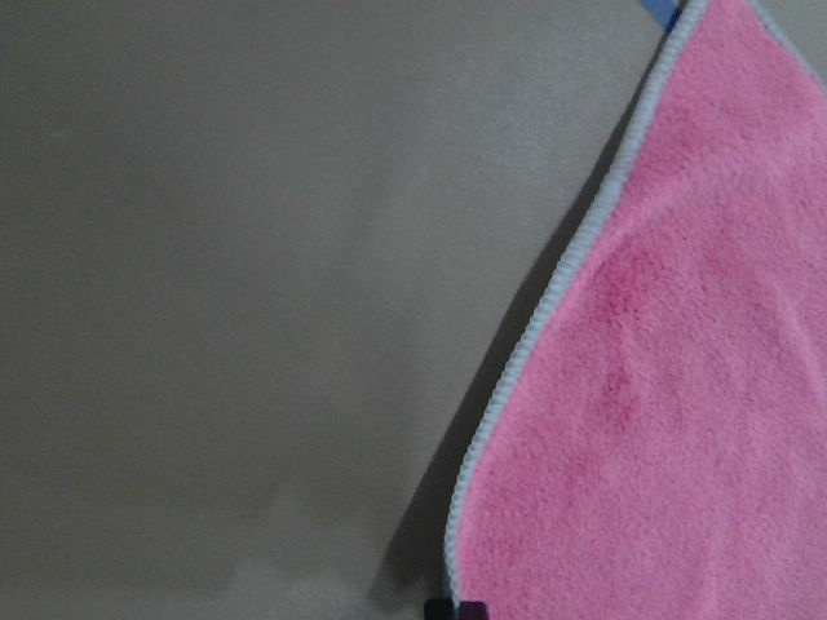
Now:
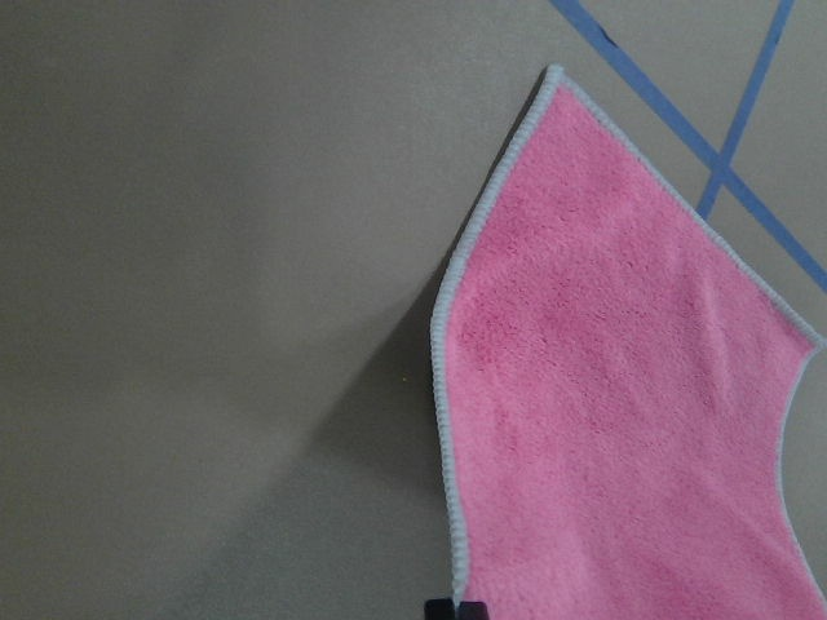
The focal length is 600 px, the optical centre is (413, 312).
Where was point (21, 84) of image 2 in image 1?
[19, 159]
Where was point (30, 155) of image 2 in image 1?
[26, 251]
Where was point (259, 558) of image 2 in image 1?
out of view
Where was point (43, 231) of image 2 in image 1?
[37, 351]
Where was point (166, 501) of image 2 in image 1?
out of view
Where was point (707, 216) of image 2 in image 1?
out of view
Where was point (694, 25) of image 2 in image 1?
out of view
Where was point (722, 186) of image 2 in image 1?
out of view
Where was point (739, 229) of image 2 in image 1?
out of view
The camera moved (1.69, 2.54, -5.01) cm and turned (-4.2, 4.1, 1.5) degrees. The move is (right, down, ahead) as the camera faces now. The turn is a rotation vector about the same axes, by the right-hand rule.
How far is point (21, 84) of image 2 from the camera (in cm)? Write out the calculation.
Same point in image 1: (19, 159)
Lens distortion: small
Corrected for the turn = (19, 159) rotated by (4.2, -4.1, -1.5) degrees = (-60, 113)
Disparity in x = -60 - 21 = -81 px
Pixels from centre = -60 - 413 = -473 px
Depth = (focal length · move right - pixels from centre · move ahead) / disparity = (600 · 1.69 - (-473) · (-5.01)) / (-81) = (1014 - 2369.73) / (-81) = -1355.73 / (-81) = 16.7 cm
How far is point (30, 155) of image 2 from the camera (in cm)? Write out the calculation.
Same point in image 1: (26, 251)
Lens distortion: small
Corrected for the turn = (26, 251) rotated by (4.2, -4.1, -1.5) degrees = (-44, 213)
Disparity in x = -44 - 30 = -74 px
Pixels from centre = -44 - 413 = -457 px
Depth = (focal length · move right - pixels from centre · move ahead) / disparity = (600 · 1.69 - (-457) · (-5.01)) / (-74) = (1014 - 2289.57) / (-74) = -1275.57 / (-74) = 17.2 cm
